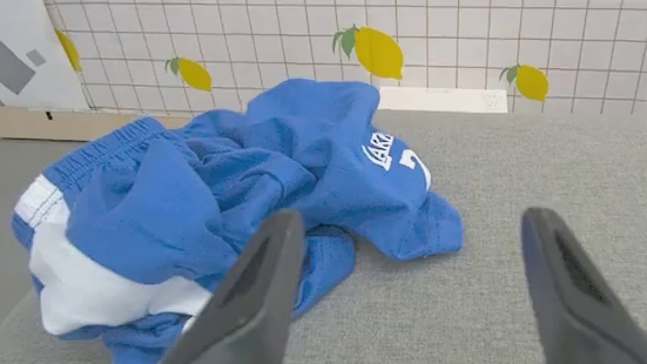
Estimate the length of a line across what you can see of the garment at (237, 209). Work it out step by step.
True size ≈ 19.5 cm
Opposite edges: (39, 294), (400, 141)
Size in the image = √((400 - 39)² + (294 - 141)²) = 392 px
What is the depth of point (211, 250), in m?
0.251
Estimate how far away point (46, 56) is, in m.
1.039
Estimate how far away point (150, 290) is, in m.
0.246
